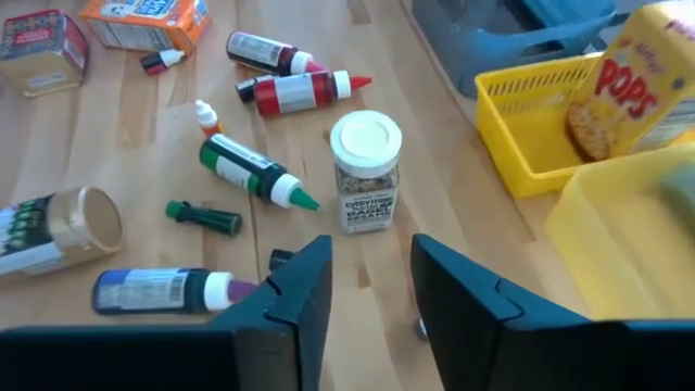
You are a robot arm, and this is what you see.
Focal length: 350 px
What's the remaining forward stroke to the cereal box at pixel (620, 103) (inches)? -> 7.3
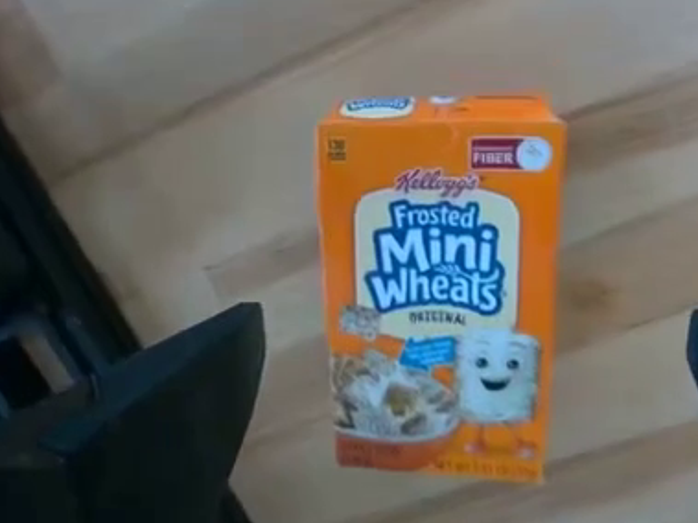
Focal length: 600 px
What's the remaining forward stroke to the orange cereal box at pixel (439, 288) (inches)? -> 2.6
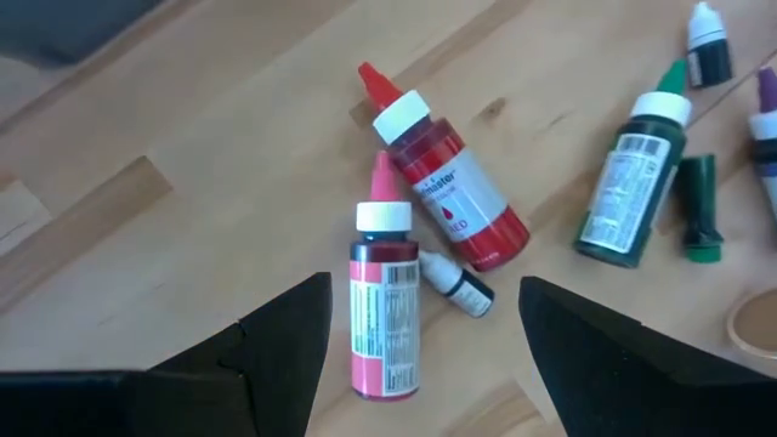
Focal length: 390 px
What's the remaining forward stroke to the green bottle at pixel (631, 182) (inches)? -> 4.0
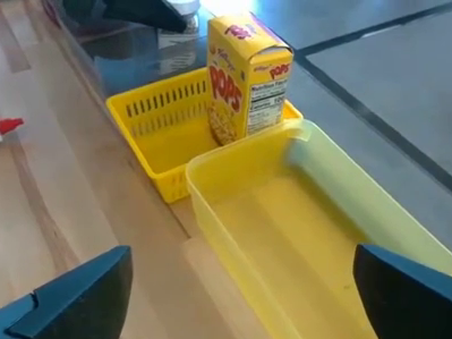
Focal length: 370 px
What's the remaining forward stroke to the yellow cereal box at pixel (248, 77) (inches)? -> 7.9
